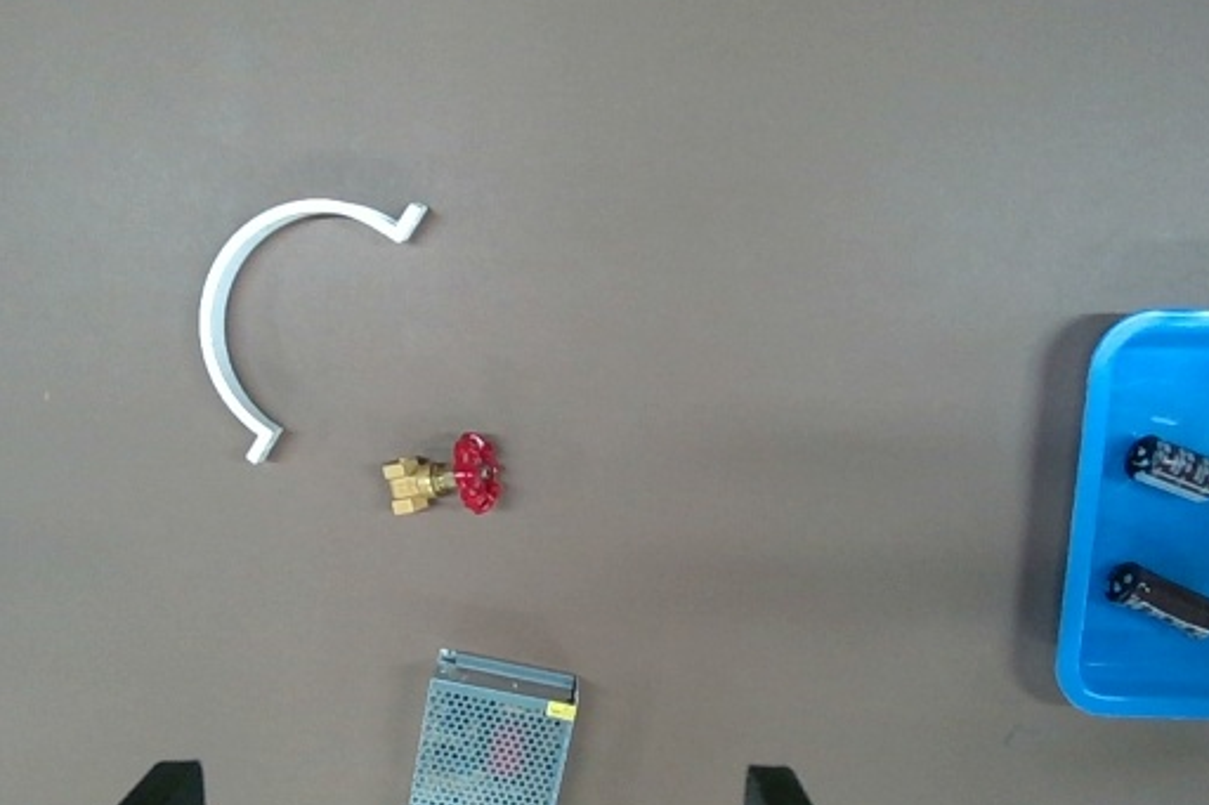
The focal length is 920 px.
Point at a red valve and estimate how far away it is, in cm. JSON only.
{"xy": [473, 459], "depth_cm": 57.6}
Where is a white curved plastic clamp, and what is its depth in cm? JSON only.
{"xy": [227, 265], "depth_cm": 58.2}
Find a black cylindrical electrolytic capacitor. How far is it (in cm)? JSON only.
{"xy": [1134, 588], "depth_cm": 58.4}
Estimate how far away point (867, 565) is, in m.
0.618
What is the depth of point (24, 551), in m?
0.643
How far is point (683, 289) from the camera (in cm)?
59.1
